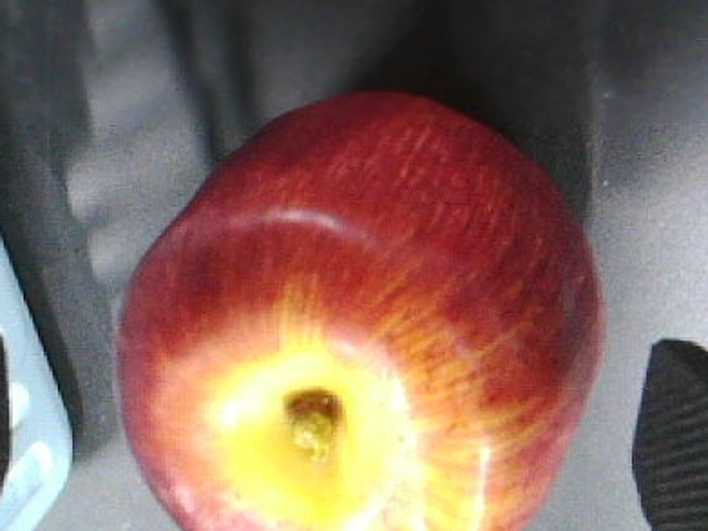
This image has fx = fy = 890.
Prompt: I need the offset from my fingertips to the red apple at <359, 328> along my own left/right, up/down and forward/back axes. Use m. Count right and up and forward as positive.
Response: [+0.003, +0.011, +0.003]

